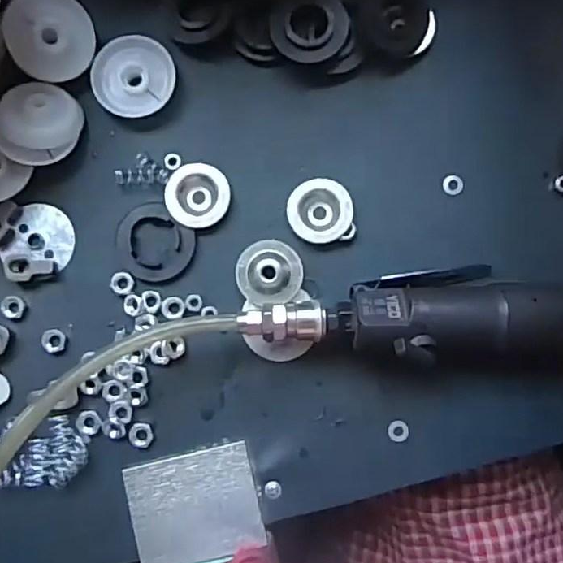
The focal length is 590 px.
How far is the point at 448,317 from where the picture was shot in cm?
31.3

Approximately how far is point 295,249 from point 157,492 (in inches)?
6.50

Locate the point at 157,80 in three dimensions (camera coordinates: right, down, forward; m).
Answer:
(-0.075, -0.122, 0.356)

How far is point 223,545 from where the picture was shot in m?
0.333

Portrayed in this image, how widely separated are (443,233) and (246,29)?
0.172m

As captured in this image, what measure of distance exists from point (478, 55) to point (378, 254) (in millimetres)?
137

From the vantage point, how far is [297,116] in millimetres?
362

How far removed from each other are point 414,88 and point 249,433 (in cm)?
23.5

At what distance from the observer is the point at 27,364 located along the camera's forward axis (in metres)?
0.350

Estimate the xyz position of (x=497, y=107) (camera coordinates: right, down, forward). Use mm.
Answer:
(132, -106, 364)

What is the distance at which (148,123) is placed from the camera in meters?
0.358

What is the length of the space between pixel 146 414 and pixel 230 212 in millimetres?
132

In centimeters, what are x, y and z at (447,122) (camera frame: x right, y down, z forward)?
(10.3, -9.9, 36.8)

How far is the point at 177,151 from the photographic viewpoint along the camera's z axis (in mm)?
359

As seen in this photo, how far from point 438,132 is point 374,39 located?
7.0 centimetres

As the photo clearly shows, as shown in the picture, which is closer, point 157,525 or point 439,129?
point 157,525

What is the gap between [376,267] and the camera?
0.354m

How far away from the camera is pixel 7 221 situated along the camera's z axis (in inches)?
13.74

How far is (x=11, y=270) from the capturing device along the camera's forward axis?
0.347 m
